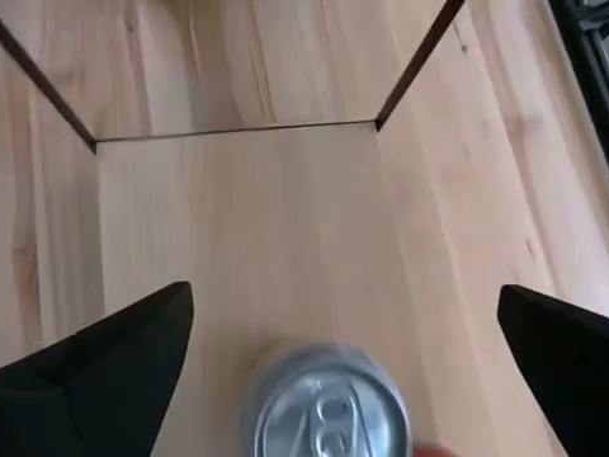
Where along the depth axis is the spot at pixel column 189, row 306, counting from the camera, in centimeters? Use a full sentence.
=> In this image, the depth of the spot at pixel column 189, row 306 is roughly 10.4cm.
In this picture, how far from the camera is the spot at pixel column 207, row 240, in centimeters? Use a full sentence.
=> Looking through the camera, the spot at pixel column 207, row 240 is about 27.3cm away.
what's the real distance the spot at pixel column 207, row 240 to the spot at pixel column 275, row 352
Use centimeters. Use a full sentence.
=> A straight line from the spot at pixel column 207, row 240 to the spot at pixel column 275, row 352 would be 8.5cm long.
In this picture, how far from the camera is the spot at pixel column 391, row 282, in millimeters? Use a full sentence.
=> Along the camera's viewing axis, the spot at pixel column 391, row 282 is 283mm out.
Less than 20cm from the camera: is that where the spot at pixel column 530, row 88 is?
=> no
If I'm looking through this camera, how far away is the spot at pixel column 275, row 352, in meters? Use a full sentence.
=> Measured from the camera, the spot at pixel column 275, row 352 is 0.262m away.
